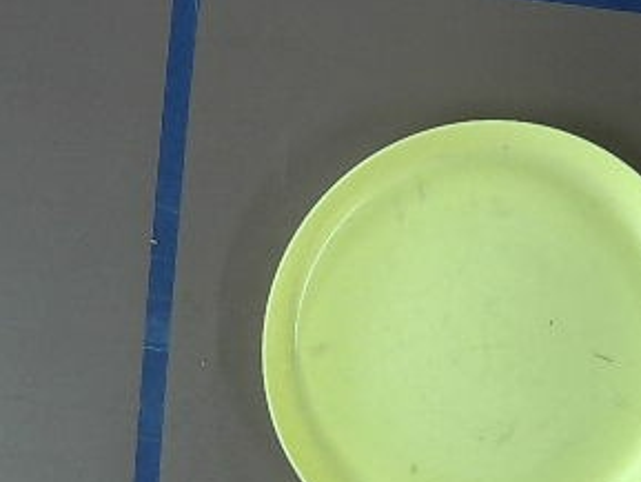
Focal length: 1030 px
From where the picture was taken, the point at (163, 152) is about 16.6 inches away.
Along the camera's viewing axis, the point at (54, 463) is 16.7 inches out.
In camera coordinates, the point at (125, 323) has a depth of 16.6 inches.
